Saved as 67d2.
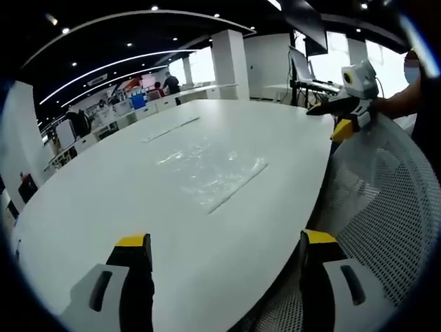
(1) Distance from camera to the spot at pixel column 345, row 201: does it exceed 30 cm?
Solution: No
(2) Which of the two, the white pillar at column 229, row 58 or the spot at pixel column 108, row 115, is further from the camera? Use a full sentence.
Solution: Between the spot at pixel column 108, row 115 and the white pillar at column 229, row 58, the one that lies farther from the camera is the white pillar at column 229, row 58.
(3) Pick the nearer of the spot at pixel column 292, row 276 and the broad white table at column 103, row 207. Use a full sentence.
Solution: In the depth comparison of the spot at pixel column 292, row 276 and the broad white table at column 103, row 207, the closer one is the spot at pixel column 292, row 276.
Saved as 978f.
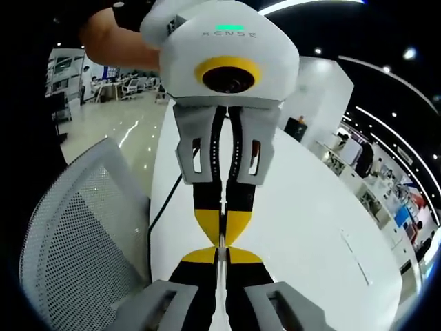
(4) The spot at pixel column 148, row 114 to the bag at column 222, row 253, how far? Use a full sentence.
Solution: The distance separating the spot at pixel column 148, row 114 and the bag at column 222, row 253 is roughly 381.8 cm.
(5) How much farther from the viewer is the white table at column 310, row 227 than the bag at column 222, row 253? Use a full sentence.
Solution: The range offset of the white table at column 310, row 227 beyond the bag at column 222, row 253 is 25.7 cm.
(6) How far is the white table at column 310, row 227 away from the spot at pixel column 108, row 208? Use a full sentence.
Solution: The spot at pixel column 108, row 208 lies at a distance from the white table at column 310, row 227 of about 50.7 cm.
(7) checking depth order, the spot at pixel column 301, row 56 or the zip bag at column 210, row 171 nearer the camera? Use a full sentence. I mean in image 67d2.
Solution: Depth-wise, of the spot at pixel column 301, row 56 and the zip bag at column 210, row 171, the nearer is the zip bag at column 210, row 171.
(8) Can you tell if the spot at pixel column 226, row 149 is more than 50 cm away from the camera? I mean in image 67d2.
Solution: No
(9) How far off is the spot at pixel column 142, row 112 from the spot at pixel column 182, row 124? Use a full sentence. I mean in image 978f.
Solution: Measured point to point, the spot at pixel column 182, row 124 and the spot at pixel column 142, row 112 are 387.9 cm apart.
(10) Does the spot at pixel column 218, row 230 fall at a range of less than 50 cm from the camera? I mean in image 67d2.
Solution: Yes
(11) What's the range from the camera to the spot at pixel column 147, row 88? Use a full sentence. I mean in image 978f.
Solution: From the lens, the spot at pixel column 147, row 88 is about 418.3 cm away.
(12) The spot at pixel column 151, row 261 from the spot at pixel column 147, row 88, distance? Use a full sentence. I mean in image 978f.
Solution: The direct distance between the spot at pixel column 151, row 261 and the spot at pixel column 147, row 88 works out to 582.9 cm.
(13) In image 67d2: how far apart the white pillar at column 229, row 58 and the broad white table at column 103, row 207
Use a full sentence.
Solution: The distance separating the white pillar at column 229, row 58 and the broad white table at column 103, row 207 is roughly 489.0 cm.
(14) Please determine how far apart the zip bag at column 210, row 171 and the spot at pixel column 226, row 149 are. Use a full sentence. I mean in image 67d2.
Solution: The Euclidean distance from the zip bag at column 210, row 171 to the spot at pixel column 226, row 149 measures 9.9 cm.
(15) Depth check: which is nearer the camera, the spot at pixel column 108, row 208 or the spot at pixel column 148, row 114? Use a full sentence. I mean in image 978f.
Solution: For the spot at pixel column 108, row 208 versus the spot at pixel column 148, row 114, closer to the camera is the spot at pixel column 108, row 208.
